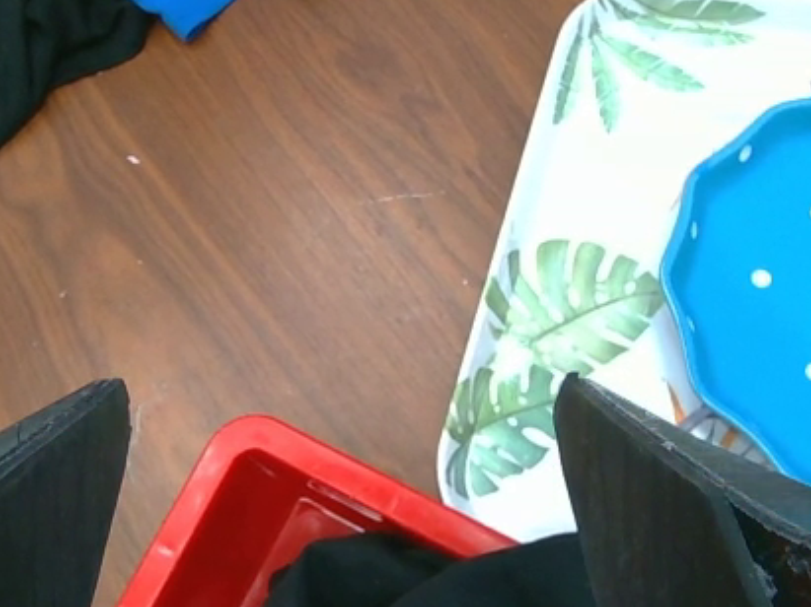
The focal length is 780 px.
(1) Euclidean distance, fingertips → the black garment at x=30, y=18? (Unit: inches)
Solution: Close to 16.4 in.
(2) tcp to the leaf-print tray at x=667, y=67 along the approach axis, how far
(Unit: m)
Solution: That'd be 0.264 m.
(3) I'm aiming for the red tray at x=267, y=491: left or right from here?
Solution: Easy: left.
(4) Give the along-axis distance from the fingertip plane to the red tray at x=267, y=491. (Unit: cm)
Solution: The red tray at x=267, y=491 is 6.3 cm ahead.
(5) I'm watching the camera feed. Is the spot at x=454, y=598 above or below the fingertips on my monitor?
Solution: In the shot, the spot at x=454, y=598 is below the fingertips.
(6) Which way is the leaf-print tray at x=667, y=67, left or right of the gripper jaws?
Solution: Right, that's it.
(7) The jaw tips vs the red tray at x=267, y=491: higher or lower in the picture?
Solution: In the picture, the jaw tips appear higher than the red tray at x=267, y=491.
